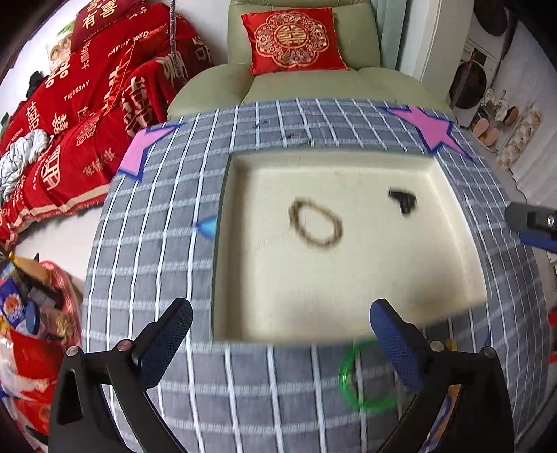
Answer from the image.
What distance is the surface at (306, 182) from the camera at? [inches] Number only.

10.0

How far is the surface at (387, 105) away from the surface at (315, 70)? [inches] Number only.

20.0

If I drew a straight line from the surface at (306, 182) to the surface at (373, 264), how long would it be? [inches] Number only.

4.9

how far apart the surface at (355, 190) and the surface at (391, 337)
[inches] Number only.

8.0

